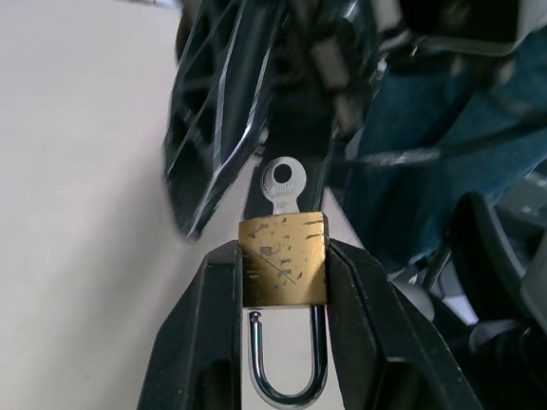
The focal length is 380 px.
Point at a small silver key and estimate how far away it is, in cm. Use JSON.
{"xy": [284, 194], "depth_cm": 10.6}
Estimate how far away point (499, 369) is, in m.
0.314
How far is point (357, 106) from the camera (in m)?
0.128
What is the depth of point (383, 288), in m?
0.074
